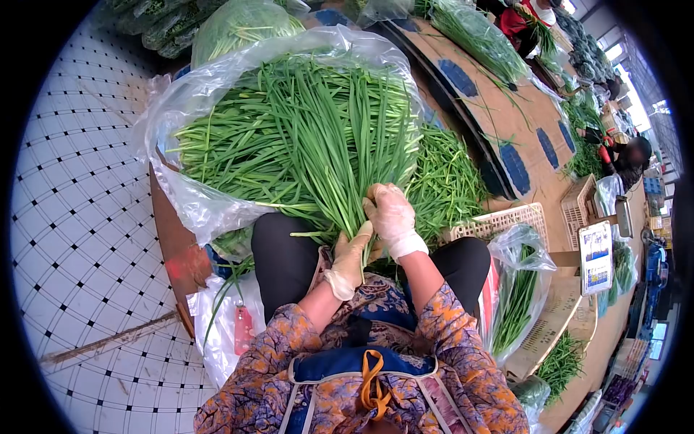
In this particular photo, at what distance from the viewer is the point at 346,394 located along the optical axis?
7.92 inches

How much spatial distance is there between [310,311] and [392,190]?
24.2cm

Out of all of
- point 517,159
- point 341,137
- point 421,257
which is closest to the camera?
point 421,257

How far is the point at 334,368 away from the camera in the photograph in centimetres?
23.7

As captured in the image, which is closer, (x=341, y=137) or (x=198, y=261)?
(x=341, y=137)

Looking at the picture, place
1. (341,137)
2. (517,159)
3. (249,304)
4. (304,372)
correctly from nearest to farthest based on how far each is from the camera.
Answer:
(304,372), (341,137), (249,304), (517,159)

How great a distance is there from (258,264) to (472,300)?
45.2 cm

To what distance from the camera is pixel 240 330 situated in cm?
56.0

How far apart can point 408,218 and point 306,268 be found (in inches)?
8.13

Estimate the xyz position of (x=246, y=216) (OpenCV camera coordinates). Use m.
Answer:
(-0.192, -0.026, 0.379)

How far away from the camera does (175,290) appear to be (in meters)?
0.712

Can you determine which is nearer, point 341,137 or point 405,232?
point 405,232

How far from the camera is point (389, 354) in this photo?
0.900ft

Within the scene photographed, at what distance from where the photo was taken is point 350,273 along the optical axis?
36.8 centimetres

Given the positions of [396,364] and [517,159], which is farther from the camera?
[517,159]

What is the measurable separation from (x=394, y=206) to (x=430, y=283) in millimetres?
136

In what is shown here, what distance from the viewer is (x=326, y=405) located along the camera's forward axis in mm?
183

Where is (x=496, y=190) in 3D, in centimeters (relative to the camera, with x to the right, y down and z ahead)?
(63.9, -17.3, 81.5)

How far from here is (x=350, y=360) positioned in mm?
251

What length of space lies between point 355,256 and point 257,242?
0.658 ft

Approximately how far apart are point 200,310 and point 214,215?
42.0 centimetres

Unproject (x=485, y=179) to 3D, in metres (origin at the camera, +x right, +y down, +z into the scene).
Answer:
(0.614, -0.231, 0.857)

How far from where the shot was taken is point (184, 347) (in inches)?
24.16
